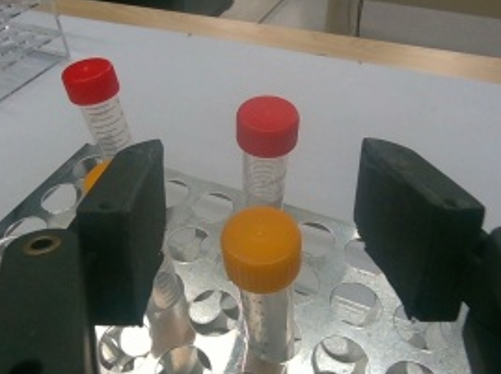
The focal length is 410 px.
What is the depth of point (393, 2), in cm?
141.4
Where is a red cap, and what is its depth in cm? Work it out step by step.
Pixel: (267, 118)
Edge pixels: (237, 127), (297, 127)
Apparent span = 297 - 237 = 60 px
True span ~ 1.9 cm
Distance from the camera = focal length * true span / apparent span = 410 * 1.9 / 60 = 13.0 cm
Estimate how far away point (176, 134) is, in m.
0.347
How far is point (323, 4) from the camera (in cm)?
234.3
